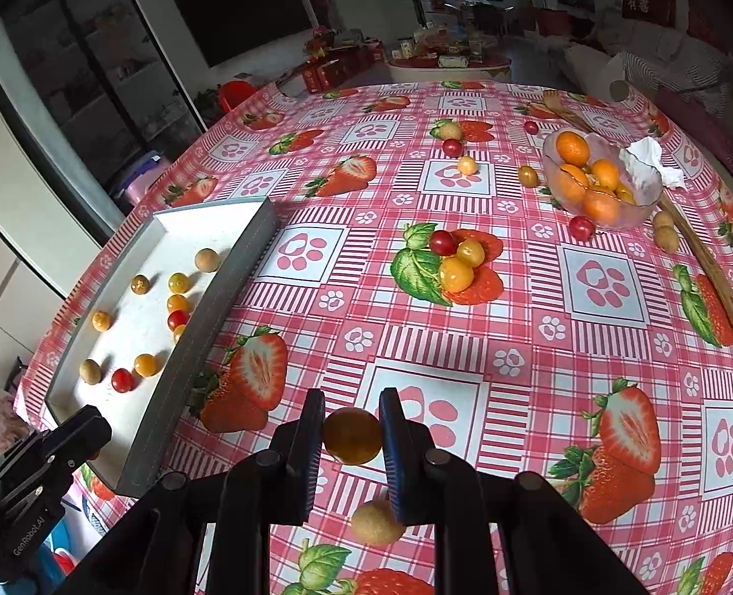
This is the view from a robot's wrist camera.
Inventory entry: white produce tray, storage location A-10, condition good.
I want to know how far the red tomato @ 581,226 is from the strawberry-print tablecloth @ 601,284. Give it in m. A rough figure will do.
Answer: Approximately 0.05 m
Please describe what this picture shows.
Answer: A robotic gripper holds a small round fruit above a table with a strawberry-print cloth, on which there are a white tray of small round produce, a clear bowl of orange fruit and several scattered small fruits.
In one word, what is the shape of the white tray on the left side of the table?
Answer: Rectangular
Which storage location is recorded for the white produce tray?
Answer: The recorded storage location is A-10.
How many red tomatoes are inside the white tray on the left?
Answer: There are two red tomatoes inside the tray.
